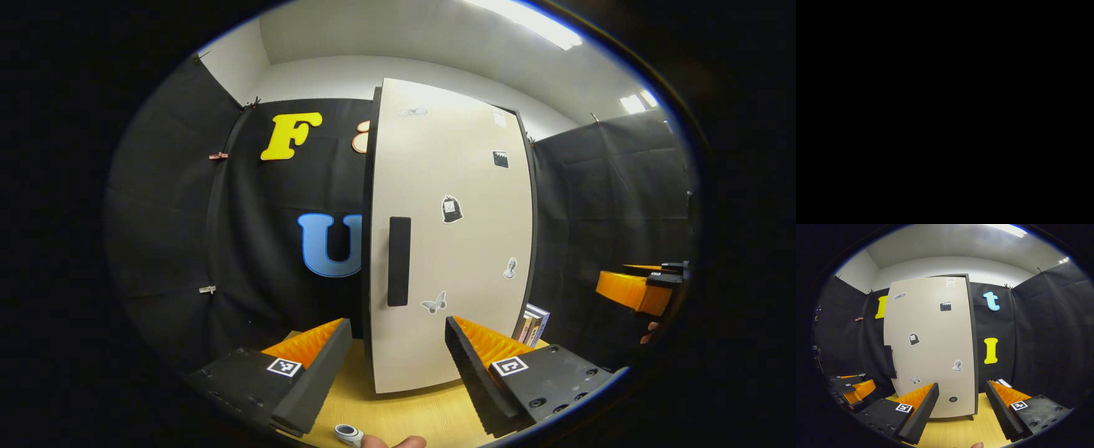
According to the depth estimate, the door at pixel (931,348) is 37.9 cm from the camera.
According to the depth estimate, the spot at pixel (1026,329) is 78.8 cm from the camera.
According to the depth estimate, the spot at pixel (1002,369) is 92.2 cm from the camera.
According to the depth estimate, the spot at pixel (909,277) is 107.1 cm from the camera.
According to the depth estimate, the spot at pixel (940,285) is 39.4 cm from the camera.
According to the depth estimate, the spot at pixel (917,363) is 37.8 cm from the camera.
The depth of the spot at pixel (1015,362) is 90.3 cm.
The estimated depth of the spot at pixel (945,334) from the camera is 37.9 cm.
